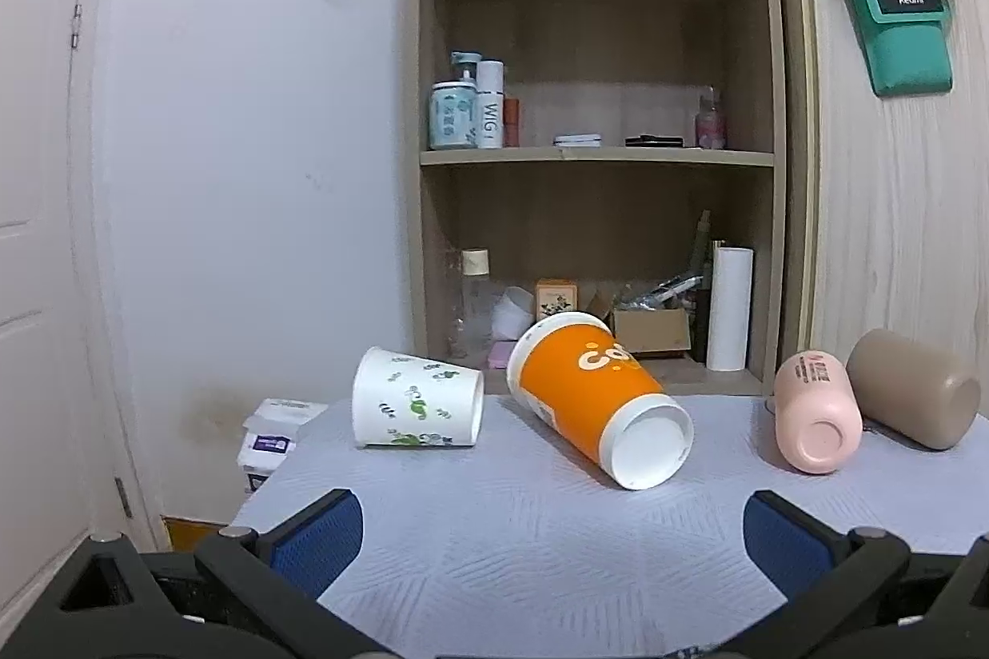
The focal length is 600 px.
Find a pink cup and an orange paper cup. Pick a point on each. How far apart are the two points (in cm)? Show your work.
Pink cup: at (817, 413), depth ~ 36.1 cm
Orange paper cup: at (597, 400), depth ~ 37.4 cm
Difference in the image plane ~ 14.5 cm
Depth difference = 37.4 - 36.1 = 1.3 cm
Distance = sqrt(difference in the image plane**2 + depth difference**2) = sqrt(14.5**2 + 1.3**2) = 14.6 cm
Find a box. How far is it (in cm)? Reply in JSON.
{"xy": [275, 434], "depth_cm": 94.2}
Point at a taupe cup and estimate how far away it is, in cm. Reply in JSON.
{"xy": [913, 389], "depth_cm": 40.1}
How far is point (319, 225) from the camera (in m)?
1.116
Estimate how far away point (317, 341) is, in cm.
118.5
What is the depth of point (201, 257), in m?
1.131
